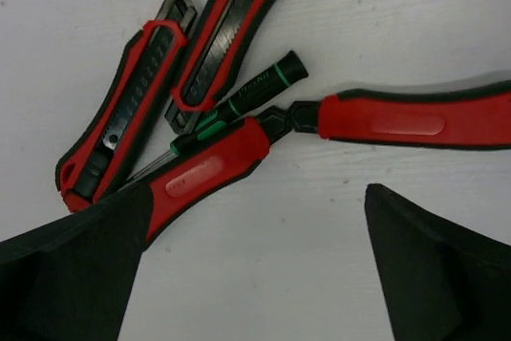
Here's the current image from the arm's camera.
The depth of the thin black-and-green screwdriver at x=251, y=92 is 0.218 m.
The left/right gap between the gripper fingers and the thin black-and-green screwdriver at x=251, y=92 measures 0.006 m left.
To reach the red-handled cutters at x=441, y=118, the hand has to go right.
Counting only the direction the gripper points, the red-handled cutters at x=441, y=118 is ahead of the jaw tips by 0.065 m.
